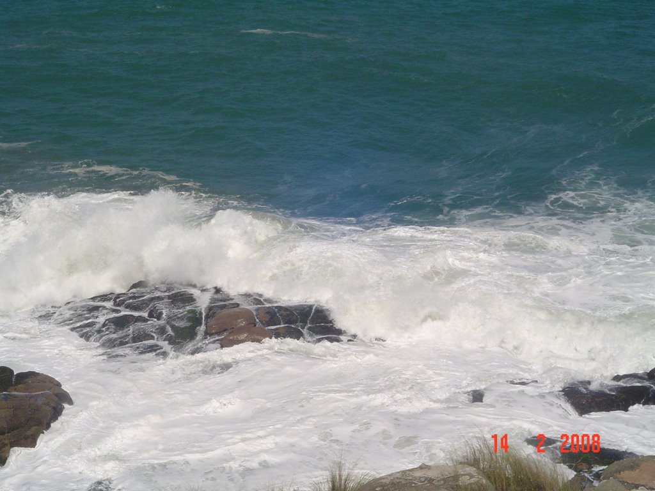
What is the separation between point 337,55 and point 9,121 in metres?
12.4

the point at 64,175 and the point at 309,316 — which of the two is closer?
the point at 309,316

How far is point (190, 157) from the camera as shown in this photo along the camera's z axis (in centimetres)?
2172

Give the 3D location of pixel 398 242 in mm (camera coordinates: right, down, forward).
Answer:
(1686, -69, 16609)

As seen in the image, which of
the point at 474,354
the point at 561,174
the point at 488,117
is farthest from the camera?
the point at 488,117

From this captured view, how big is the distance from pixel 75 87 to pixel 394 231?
15323mm

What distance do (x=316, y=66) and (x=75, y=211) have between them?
41.2ft

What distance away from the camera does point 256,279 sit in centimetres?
1513

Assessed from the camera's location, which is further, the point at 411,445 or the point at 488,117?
the point at 488,117

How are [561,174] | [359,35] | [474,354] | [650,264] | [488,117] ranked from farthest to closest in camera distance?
[359,35] > [488,117] > [561,174] > [650,264] > [474,354]

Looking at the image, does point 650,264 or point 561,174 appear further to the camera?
point 561,174

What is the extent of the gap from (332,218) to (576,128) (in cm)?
941

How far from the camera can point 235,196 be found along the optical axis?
19531 millimetres

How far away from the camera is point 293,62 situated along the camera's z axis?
27531mm

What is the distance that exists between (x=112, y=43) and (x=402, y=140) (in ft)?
48.2

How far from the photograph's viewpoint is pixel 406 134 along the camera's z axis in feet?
74.3

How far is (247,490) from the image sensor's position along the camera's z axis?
8562 millimetres

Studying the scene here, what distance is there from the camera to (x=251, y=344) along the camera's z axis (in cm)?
1279

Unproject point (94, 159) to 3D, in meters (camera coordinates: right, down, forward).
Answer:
(-7.23, -2.67, 21.59)

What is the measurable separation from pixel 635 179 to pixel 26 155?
18.2 meters

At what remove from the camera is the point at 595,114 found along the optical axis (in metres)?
23.2

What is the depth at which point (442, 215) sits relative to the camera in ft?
59.3

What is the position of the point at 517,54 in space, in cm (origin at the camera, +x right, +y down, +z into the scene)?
(755, -763, 2773)
